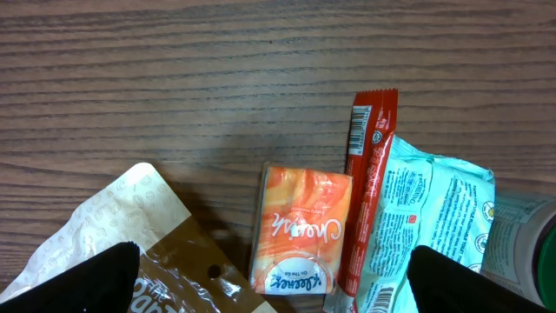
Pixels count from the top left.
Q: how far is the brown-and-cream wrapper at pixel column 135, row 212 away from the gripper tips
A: Estimated at 4.1 inches.
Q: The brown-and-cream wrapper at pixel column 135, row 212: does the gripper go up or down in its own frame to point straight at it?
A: Shift down.
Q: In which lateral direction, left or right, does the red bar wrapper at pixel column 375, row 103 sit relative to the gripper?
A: I'm going with right.
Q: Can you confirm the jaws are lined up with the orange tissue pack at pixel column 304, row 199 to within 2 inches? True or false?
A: True.
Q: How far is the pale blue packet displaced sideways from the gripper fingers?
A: I'd say 3.8 inches right.
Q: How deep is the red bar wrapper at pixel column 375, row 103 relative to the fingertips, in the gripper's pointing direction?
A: 3.9 inches more.
